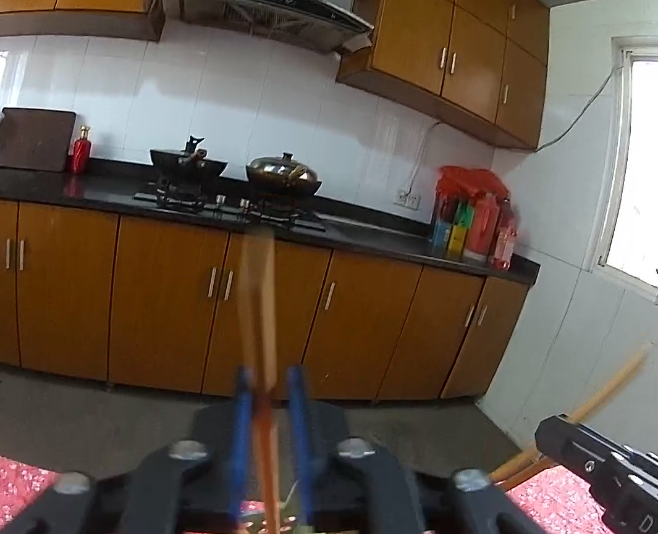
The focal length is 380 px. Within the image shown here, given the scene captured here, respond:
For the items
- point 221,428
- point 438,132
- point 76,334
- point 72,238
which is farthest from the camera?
point 438,132

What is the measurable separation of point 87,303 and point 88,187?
0.43 metres

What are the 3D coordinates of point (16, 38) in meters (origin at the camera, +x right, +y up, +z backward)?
(-1.413, 1.144, -1.092)

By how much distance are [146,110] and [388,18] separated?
1.13 m

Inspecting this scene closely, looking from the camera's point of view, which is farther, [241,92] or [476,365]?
[476,365]

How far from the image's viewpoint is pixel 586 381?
1.38 m

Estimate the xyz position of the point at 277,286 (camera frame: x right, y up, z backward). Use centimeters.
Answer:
(-18.0, -6.6, -131.4)

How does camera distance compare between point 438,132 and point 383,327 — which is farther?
point 438,132

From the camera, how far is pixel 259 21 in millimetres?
1335

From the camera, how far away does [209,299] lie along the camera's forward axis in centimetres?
124.2

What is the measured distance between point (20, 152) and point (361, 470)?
185.8 centimetres

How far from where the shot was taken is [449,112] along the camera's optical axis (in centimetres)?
173.0

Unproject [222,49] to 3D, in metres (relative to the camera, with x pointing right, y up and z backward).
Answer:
(-0.450, 1.007, -1.487)

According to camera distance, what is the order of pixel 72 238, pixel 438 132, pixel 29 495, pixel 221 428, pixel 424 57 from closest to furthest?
pixel 221 428 < pixel 29 495 < pixel 72 238 < pixel 424 57 < pixel 438 132

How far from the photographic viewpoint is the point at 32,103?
123.0 cm

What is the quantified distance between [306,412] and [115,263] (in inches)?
47.65

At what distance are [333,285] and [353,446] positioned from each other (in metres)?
1.32

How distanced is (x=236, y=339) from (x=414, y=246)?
872 millimetres

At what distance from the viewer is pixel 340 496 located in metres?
0.06

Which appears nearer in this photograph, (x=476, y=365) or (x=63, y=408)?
(x=63, y=408)

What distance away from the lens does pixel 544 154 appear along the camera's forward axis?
1773 millimetres

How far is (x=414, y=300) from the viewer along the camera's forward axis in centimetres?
153.9

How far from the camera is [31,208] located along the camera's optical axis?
3.048ft
